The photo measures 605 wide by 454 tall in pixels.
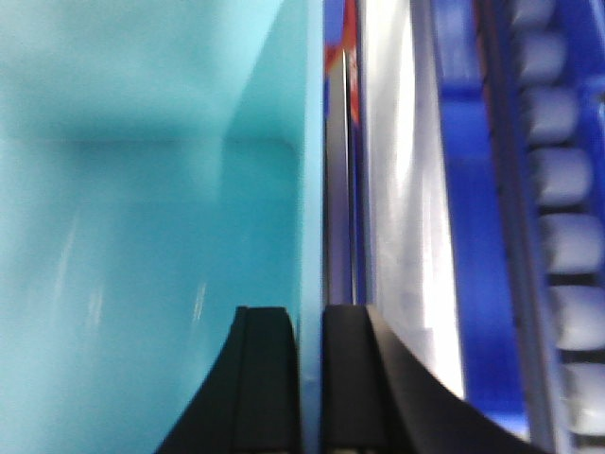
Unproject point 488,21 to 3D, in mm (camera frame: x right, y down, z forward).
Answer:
(121, -124, 306)

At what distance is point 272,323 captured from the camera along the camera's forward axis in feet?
0.354

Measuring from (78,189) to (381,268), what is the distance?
156mm

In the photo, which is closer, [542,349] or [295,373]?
[295,373]

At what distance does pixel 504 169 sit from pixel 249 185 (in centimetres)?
14.7

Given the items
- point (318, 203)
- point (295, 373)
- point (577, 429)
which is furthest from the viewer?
point (577, 429)

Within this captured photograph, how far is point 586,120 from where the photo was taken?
258mm

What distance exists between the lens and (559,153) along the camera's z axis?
251mm

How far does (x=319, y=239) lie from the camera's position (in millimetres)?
122

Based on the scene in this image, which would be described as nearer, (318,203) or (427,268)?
(318,203)

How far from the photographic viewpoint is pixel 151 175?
9.62 inches

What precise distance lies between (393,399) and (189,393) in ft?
0.552

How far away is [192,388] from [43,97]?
16.3 cm

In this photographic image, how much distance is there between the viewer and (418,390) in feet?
0.264

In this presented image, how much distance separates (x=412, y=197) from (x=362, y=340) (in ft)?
0.478

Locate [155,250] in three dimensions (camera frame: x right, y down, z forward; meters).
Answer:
(-0.069, 0.018, 0.222)

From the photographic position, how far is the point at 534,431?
0.844 ft

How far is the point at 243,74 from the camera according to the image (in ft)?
0.794

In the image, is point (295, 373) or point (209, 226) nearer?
point (295, 373)

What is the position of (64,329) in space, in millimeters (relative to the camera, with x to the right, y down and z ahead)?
(-107, 53, 214)

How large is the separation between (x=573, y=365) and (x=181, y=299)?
0.606ft

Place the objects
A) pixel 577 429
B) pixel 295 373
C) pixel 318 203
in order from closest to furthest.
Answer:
1. pixel 295 373
2. pixel 318 203
3. pixel 577 429

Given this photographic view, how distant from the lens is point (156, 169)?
0.246 m
